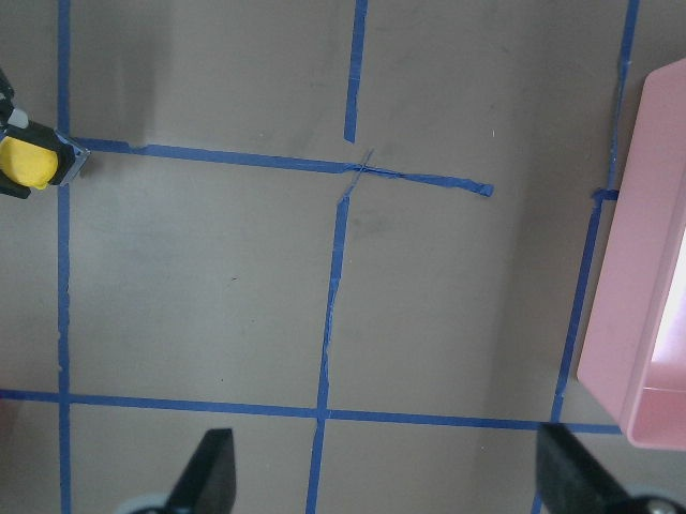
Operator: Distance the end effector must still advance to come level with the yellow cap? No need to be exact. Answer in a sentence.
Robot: The along-axis distance from the fingertips to the yellow cap works out to 198 millimeters.
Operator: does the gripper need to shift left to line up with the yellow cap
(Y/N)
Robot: Y
